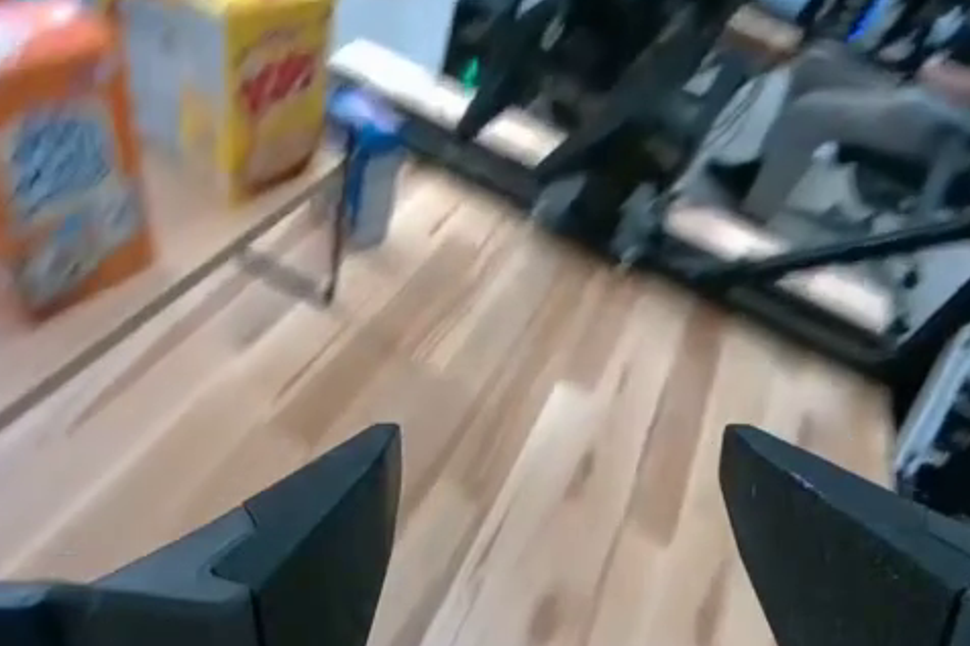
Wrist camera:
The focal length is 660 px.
Is the orange box at pixel (x=5, y=72) to the gripper's left or to its right? Tell me briefly. It's left for the orange box at pixel (x=5, y=72).
Let me know the depth of the orange box at pixel (x=5, y=72). Tell me briefly. Estimated at 23.7cm.
In the wrist-mounted camera's frame, is an up or a down shift needed to point at the orange box at pixel (x=5, y=72)? Tell me briefly. Camera frame says up.
